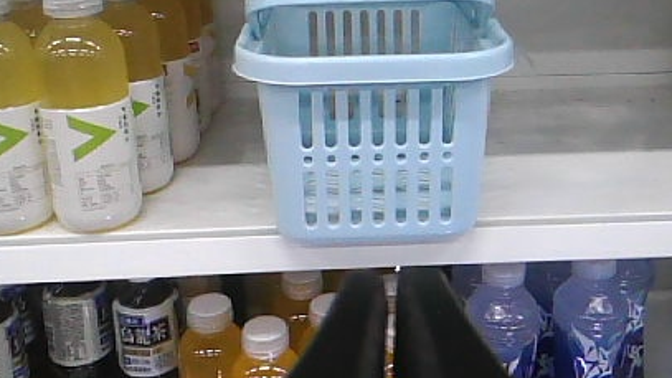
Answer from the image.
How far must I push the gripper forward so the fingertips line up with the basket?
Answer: 41.4 centimeters
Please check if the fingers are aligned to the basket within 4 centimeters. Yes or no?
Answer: no
